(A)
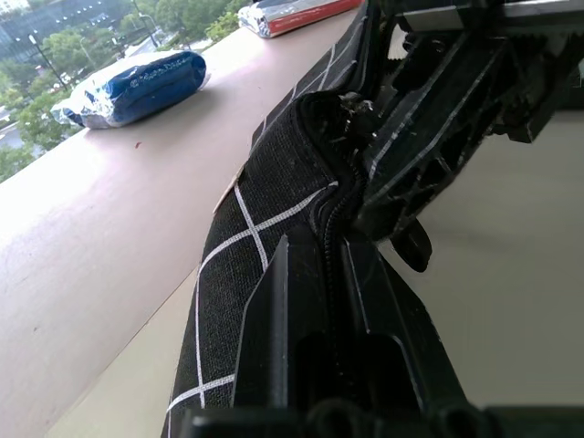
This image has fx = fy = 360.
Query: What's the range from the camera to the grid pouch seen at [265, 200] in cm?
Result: about 11.9 cm
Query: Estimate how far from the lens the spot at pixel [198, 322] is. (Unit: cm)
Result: about 12.0 cm
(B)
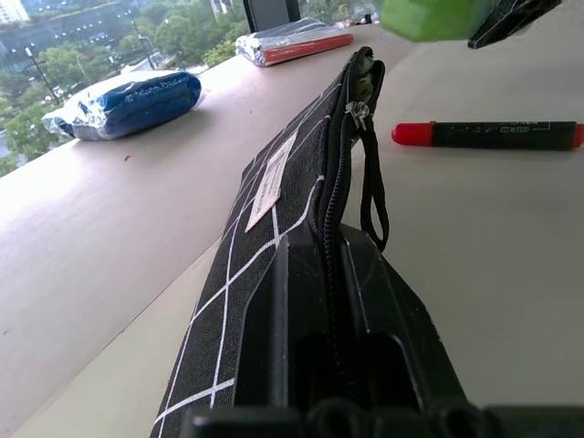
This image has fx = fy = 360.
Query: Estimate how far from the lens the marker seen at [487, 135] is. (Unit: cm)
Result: about 24.2 cm
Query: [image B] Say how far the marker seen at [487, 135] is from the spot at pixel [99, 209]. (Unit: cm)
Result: about 30.8 cm
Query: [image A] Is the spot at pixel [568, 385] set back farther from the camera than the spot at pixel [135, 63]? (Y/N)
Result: N
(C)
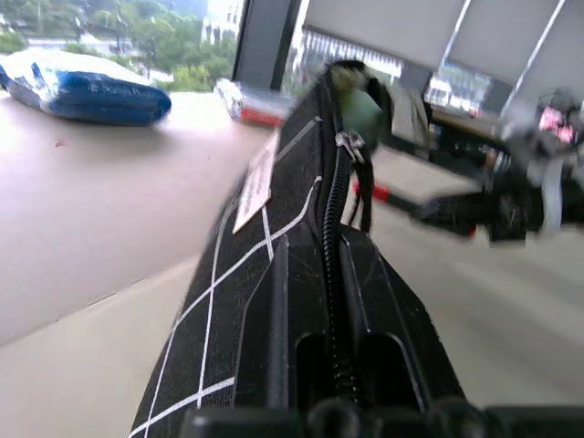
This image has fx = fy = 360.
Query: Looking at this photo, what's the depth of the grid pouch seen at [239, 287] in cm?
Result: about 12.1 cm
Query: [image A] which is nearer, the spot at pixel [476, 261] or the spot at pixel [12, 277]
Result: the spot at pixel [476, 261]
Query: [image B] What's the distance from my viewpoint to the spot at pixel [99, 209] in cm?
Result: about 30.4 cm
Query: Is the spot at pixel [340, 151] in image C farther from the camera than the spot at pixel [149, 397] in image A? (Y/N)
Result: N
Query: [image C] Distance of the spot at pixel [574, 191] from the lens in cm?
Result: about 25.6 cm
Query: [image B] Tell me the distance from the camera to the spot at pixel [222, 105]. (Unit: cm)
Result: about 45.3 cm
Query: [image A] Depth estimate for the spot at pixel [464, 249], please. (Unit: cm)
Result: about 17.2 cm
